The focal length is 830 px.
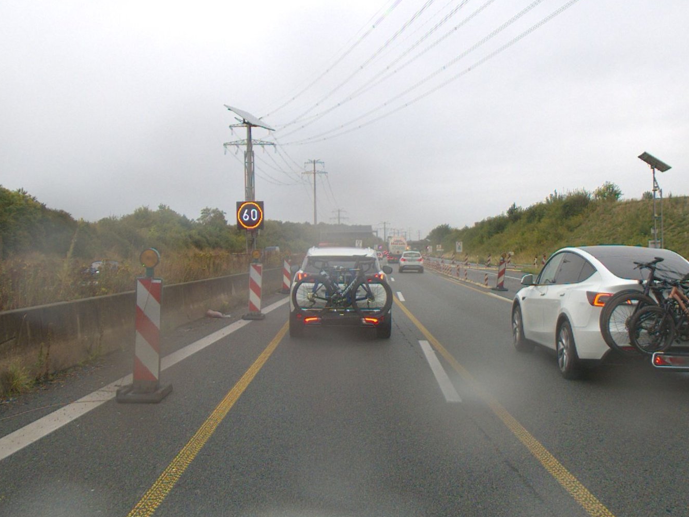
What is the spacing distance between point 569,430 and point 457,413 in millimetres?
1099

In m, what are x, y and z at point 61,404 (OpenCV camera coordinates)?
(-2.79, 1.37, 8.26)

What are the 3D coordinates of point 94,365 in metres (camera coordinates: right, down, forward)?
(-3.24, 1.32, 10.84)

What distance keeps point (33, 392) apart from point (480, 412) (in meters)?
4.66

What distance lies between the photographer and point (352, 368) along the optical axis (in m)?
11.1

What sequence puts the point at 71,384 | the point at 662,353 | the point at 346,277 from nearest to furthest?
the point at 662,353
the point at 71,384
the point at 346,277

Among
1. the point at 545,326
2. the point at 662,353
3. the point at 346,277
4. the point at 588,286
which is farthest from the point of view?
the point at 346,277

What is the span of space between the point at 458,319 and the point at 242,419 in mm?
12204

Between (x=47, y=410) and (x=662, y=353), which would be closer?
(x=47, y=410)

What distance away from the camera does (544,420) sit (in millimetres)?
7717

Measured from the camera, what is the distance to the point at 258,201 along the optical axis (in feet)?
113

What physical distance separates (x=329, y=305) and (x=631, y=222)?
237ft

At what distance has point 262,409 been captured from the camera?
8.04m

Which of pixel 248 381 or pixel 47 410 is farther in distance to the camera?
pixel 248 381

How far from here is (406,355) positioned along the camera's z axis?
41.4ft

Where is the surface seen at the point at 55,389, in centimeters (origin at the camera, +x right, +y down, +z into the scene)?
(-316, 136, 915)

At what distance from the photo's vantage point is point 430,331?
1597 cm

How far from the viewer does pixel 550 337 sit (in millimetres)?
11465

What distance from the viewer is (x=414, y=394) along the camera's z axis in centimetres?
905

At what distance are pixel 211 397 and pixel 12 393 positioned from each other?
202 cm

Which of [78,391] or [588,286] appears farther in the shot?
[588,286]

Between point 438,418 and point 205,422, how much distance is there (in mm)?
2118

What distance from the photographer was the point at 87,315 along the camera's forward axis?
11334 mm
